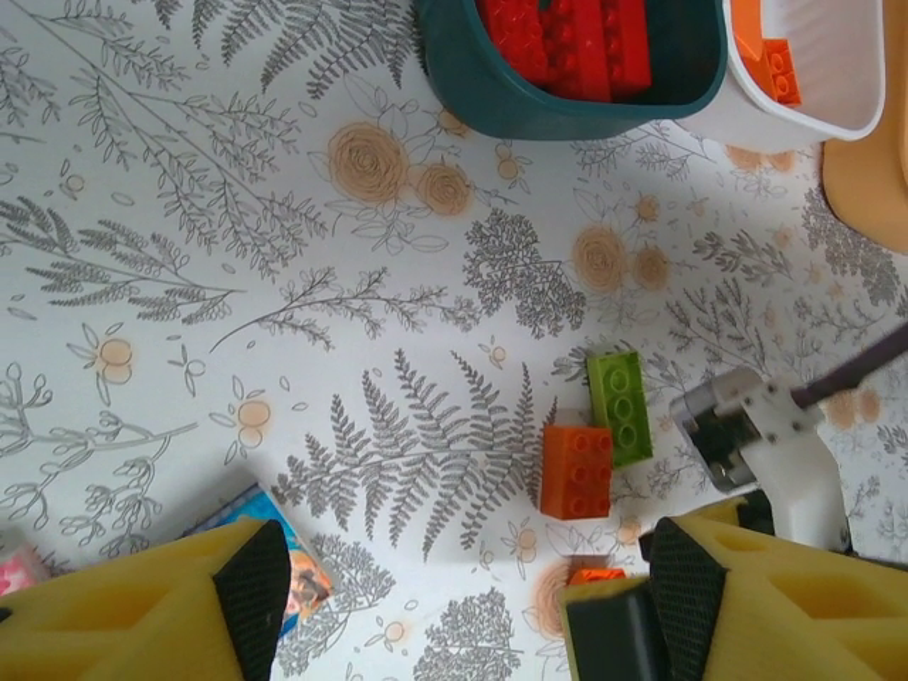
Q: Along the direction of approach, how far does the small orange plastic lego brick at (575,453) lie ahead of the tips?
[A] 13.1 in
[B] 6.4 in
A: B
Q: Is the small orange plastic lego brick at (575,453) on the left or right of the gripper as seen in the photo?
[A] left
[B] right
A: B
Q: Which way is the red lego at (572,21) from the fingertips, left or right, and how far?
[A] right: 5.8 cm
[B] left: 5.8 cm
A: A
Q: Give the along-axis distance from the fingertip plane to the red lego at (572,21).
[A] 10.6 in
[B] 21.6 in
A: A
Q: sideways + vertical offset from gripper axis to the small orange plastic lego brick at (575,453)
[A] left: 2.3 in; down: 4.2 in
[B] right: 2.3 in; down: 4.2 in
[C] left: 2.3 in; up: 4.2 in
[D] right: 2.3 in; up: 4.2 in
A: B
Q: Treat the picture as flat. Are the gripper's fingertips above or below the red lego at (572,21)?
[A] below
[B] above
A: A
